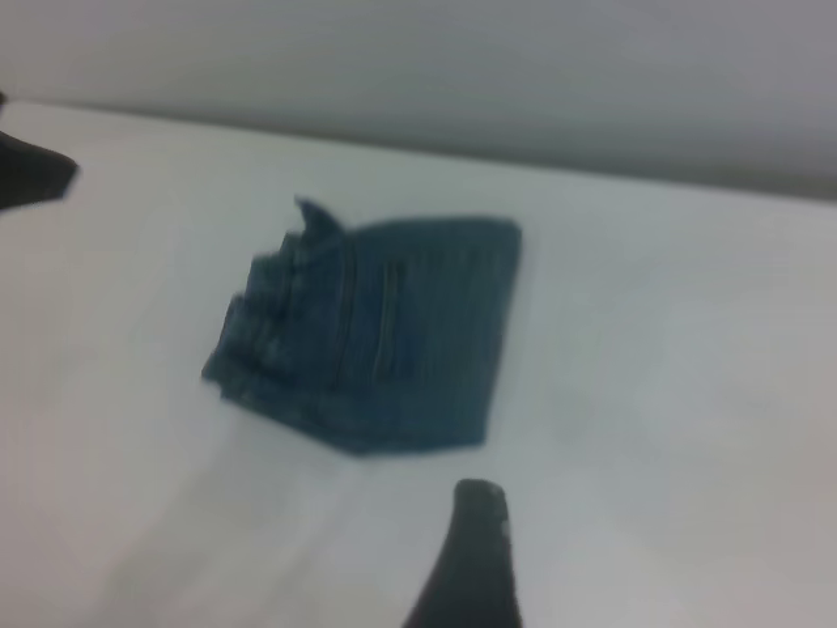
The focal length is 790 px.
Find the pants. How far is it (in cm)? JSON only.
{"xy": [373, 335], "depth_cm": 73.8}
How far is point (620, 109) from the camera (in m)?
0.783
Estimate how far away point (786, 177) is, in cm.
80.4
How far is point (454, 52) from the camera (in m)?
0.781
